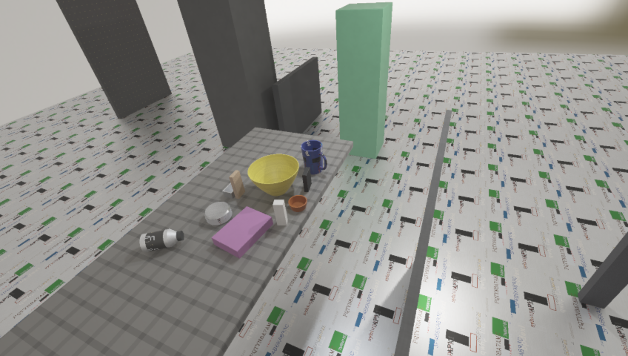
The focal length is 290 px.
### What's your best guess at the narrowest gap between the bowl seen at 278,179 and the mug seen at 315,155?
~4.5 centimeters

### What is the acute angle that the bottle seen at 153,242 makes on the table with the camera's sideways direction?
~11°

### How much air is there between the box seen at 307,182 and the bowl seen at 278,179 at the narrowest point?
~1.8 centimeters

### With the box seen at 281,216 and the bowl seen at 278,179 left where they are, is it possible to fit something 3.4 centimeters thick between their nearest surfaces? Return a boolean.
true

